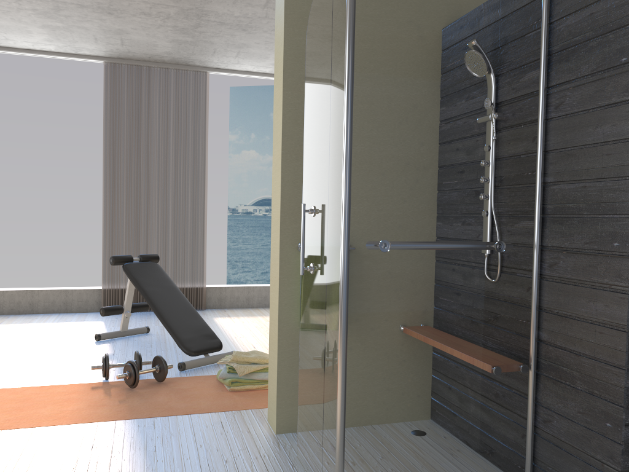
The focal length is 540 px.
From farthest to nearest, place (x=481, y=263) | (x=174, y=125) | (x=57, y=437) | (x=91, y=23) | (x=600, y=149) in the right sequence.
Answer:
(x=174, y=125) → (x=91, y=23) → (x=57, y=437) → (x=481, y=263) → (x=600, y=149)

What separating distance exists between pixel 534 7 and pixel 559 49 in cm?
19

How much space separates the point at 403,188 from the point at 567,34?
0.87 m

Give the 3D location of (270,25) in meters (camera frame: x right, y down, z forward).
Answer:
(-0.38, -1.83, 4.75)

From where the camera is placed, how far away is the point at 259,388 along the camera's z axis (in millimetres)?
3465

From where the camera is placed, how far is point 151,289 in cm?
437

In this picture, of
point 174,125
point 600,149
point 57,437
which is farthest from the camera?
point 174,125

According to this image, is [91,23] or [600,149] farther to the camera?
[91,23]

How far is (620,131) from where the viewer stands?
183cm

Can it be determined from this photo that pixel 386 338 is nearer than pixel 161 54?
Yes

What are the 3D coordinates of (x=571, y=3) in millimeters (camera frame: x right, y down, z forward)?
(968, -875, 2050)

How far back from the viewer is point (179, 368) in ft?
12.6

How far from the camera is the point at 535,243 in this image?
217cm

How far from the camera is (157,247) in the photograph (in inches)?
241

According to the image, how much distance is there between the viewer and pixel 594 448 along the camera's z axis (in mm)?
1923

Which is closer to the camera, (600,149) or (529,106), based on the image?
(600,149)

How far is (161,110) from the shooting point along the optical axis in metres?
6.08

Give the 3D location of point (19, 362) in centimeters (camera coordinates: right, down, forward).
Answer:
(-214, 92, 397)

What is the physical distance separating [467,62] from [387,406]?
1317mm

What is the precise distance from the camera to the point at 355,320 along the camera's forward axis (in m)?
1.96

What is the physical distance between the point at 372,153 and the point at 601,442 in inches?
50.6

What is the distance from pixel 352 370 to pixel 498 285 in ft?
2.20

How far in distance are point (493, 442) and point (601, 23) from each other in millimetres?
1609
